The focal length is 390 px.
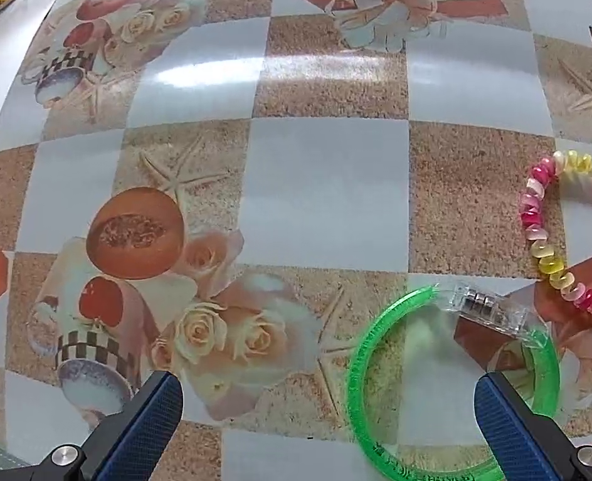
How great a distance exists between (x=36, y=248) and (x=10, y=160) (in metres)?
0.071

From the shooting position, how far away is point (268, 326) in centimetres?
14.0

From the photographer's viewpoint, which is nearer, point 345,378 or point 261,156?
point 345,378

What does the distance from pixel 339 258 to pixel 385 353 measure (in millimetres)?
39

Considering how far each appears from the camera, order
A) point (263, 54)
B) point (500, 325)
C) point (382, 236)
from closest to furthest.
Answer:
point (500, 325) < point (382, 236) < point (263, 54)

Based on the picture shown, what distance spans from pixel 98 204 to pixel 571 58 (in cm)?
24.4

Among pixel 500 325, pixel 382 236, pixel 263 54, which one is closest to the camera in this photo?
pixel 500 325

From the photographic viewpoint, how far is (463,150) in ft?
0.470

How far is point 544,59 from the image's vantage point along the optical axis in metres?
0.146

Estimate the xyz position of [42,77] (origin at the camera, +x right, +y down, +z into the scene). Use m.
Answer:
(-0.169, -0.110, 0.200)

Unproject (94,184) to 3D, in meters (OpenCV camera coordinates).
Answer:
(-0.098, -0.028, 0.169)

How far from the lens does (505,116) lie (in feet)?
0.470

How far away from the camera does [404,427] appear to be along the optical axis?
4.84 inches

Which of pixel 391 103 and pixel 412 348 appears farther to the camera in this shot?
pixel 391 103

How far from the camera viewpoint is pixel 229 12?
179mm

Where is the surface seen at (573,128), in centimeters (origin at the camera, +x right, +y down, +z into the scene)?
(12.4, -5.3, 13.7)

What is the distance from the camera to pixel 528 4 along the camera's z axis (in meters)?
0.152

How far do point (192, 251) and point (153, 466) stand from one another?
86 mm

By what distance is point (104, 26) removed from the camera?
0.197 meters

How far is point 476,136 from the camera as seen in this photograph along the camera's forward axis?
0.144 metres

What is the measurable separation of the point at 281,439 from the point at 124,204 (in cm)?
12.0
